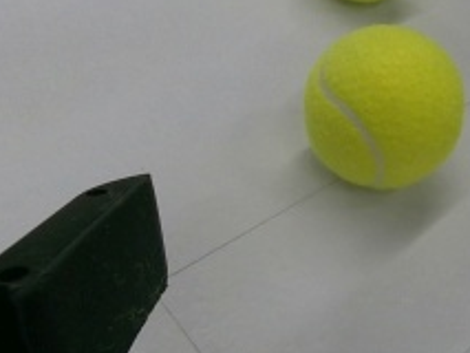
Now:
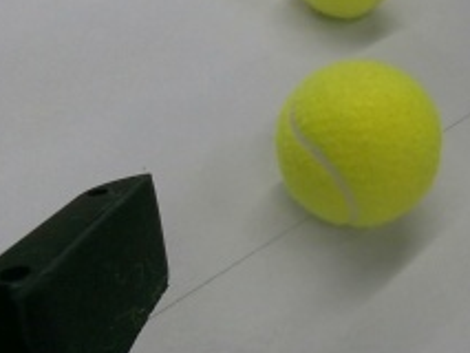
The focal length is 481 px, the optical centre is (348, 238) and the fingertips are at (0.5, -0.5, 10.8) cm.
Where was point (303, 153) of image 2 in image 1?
[332, 110]
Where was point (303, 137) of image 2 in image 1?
[332, 95]
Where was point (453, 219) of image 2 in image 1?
out of view
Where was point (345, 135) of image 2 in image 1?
[374, 91]
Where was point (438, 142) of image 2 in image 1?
[461, 105]
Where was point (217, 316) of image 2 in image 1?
[245, 270]
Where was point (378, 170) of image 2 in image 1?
[405, 127]
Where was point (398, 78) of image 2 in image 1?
[423, 40]
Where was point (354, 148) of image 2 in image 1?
[382, 104]
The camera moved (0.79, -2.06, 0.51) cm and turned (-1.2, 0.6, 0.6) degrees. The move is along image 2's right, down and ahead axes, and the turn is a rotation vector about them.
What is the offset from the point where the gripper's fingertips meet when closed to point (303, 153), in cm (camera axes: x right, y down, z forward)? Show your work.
Same point in image 1: (332, 110)
Lens distortion: small
With the camera's turn undone = (332, 110) rotated by (1.2, -0.6, -0.6) degrees = (325, 99)
Disparity in y = 99 - 153 = -54 px
Pixels from centre = 99 - 238 = -139 px
Depth = (focal length · move down - pixels from centre · move ahead) / disparity = (481 · (-2.06) - (-139) · 0.51) / (-54) = (-990.86 - (-70.89)) / (-54) = -919.97 / (-54) = 17.0 cm
Right of the camera = (x - centre x) · depth / focal length = (303 - 348) · 17.0 / 481 = -1.6 cm
Down from the camera = (y - centre y) · depth / focal length = (153 - 238) · 17.0 / 481 = -3.0 cm
From the fingertips = (right, down, depth) - fingertips = (-1.6, -3.0, 17.0) - (0.5, -0.5, 10.8) = (-2.1, -2.5, 6.2) cm
Between the fingers? no
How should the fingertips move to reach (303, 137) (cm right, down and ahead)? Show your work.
Same point in image 1: (332, 95)
Lens distortion: small
With the camera's turn undone = (332, 95) rotated by (1.2, -0.6, -0.6) degrees = (325, 84)
Disparity in y = 84 - 137 = -53 px
Pixels from centre = 84 - 238 = -154 px
Depth = (focal length · move down - pixels from centre · move ahead) / disparity = (481 · (-2.06) - (-154) · 0.51) / (-53) = (-990.86 - (-78.54)) / (-53) = -912.32 / (-53) = 17.2 cm
Right of the camera = (x - centre x) · depth / focal length = (303 - 348) · 17.2 / 481 = -1.6 cm
Down from the camera = (y - centre y) · depth / focal length = (137 - 238) · 17.2 / 481 = -3.6 cm
From the fingertips = (right, down, depth) - fingertips = (-1.6, -3.6, 17.2) - (0.5, -0.5, 10.8) = (-2.1, -3.1, 6.4) cm
Between the fingers? no
